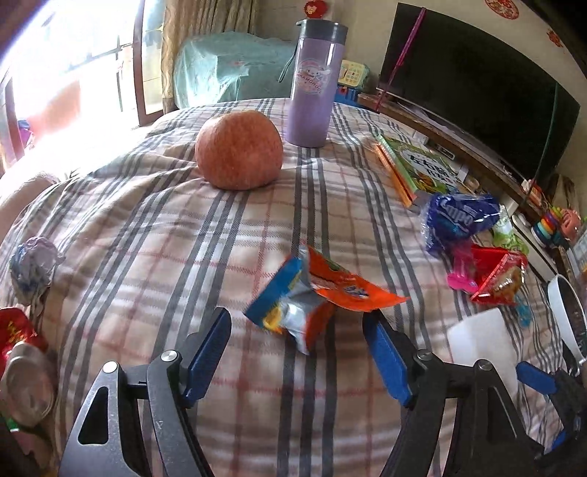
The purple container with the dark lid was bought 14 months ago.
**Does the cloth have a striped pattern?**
Yes, it's striped.

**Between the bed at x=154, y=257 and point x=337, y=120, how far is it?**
399 mm.

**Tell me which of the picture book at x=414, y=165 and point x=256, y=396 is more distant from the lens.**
The picture book at x=414, y=165.

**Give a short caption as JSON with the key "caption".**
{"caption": "A robot gripper over a striped cloth with a colourful crumpled wrapper between its fingers"}

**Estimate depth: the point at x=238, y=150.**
179 mm.

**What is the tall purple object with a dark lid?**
A tumbler or bottle

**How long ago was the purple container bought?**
The purple container was bought 14 months ago.

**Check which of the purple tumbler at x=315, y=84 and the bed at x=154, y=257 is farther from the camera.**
The purple tumbler.

